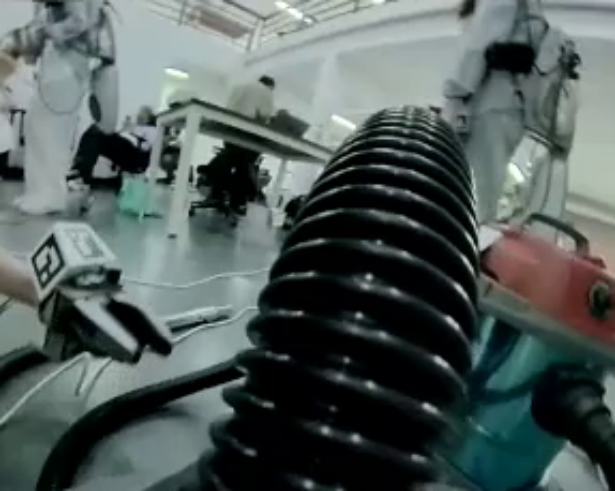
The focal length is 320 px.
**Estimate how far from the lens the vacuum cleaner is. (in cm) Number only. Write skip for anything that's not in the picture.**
36.3

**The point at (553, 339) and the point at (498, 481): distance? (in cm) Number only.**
22.6

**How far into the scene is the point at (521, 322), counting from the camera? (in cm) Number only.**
36.6

